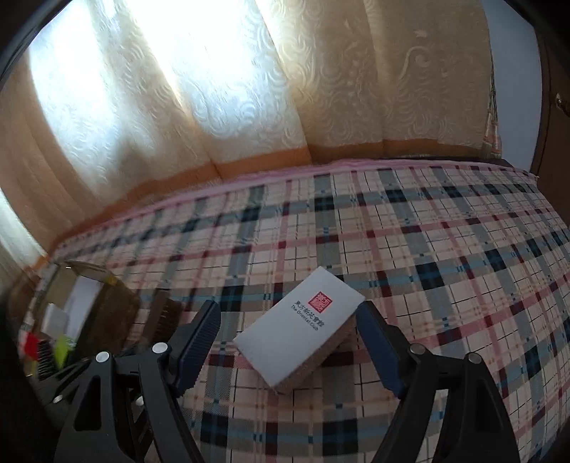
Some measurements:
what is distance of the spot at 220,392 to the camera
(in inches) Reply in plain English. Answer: The camera's distance to the spot at 220,392 comes out to 4.8 in.
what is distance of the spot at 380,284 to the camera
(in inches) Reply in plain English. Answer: The camera's distance to the spot at 380,284 comes out to 6.1 in.
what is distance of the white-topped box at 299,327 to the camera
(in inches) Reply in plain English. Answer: The camera's distance to the white-topped box at 299,327 comes out to 4.8 in.
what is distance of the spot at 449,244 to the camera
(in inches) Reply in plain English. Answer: The camera's distance to the spot at 449,244 comes out to 6.4 in.
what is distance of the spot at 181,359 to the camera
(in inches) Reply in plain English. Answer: The camera's distance to the spot at 181,359 comes out to 2.6 in.
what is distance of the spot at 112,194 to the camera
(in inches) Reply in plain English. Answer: The camera's distance to the spot at 112,194 comes out to 12.6 in.
